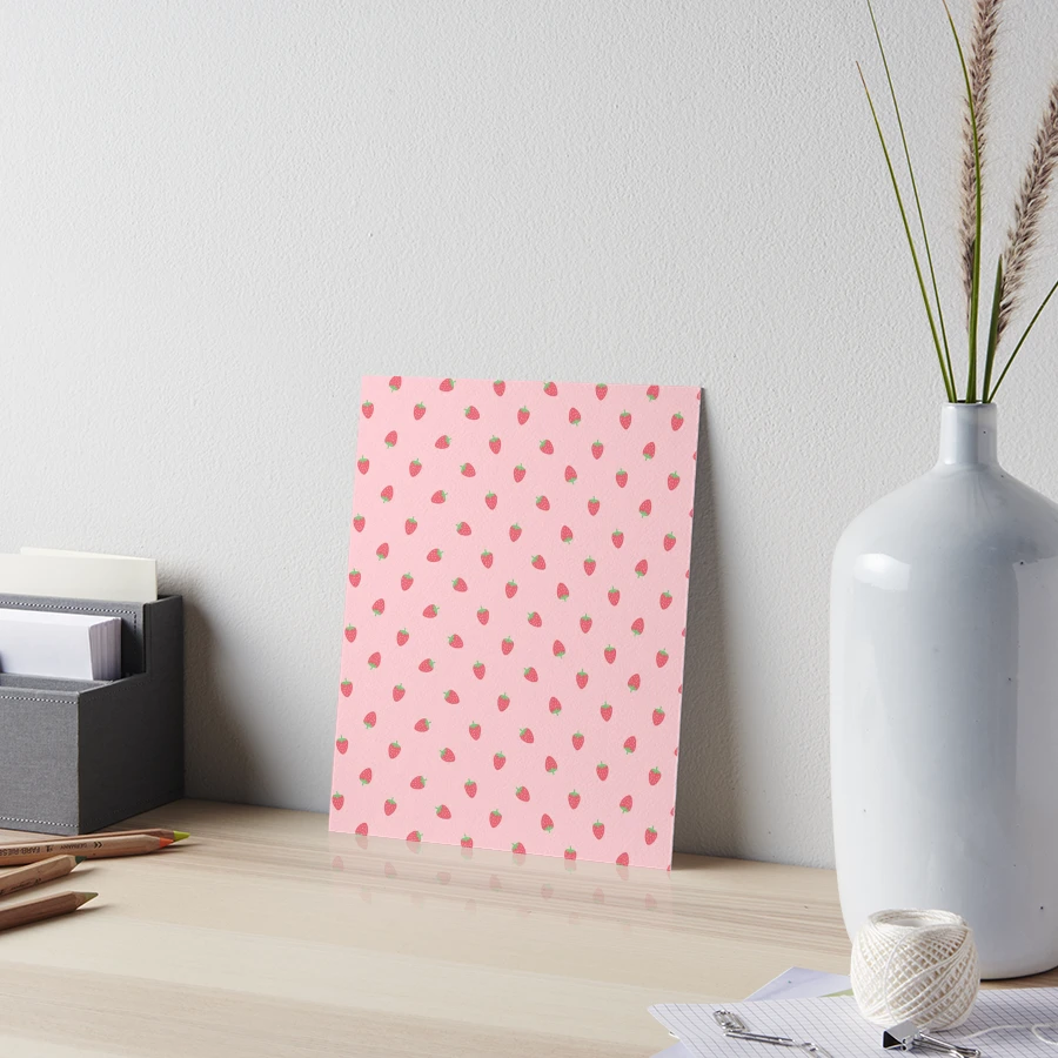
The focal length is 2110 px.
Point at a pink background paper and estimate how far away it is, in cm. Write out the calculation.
Location: (524, 631)
Opposite edges: (500, 846), (531, 384)
Span in pixels = sqrt((531 - 500)^2 + (846 - 384)^2) = 463 px
Actual span: about 25.8 cm
Depth = focal length * actual span / span in pixels = 2110 * 25.8 / 463 = 117.6 cm
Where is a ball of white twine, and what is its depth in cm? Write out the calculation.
Location: (916, 969)
Opposite edges: (852, 957), (979, 981)
Span in pixels = sqrt((979 - 852)^2 + (981 - 957)^2) = 129 px
Actual span: about 5.5 cm
Depth = focal length * actual span / span in pixels = 2110 * 5.5 / 129 = 90.0 cm
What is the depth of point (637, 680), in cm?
115.0
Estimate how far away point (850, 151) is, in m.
1.11
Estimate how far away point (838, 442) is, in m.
1.12
